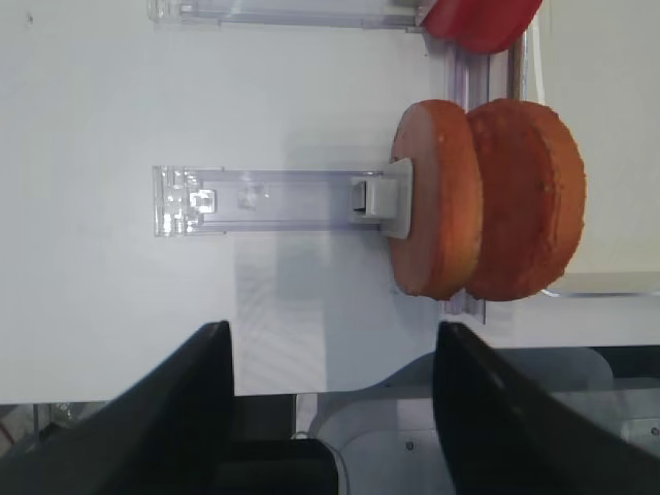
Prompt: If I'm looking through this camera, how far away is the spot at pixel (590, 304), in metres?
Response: 0.317 metres

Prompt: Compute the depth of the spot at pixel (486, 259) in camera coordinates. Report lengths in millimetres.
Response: 245 millimetres

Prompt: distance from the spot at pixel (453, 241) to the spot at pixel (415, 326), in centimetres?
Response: 11.8 centimetres

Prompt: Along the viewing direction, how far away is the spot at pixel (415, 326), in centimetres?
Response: 30.4 centimetres

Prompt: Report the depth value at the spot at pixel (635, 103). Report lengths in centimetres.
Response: 31.0 centimetres

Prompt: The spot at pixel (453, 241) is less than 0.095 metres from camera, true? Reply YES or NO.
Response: NO

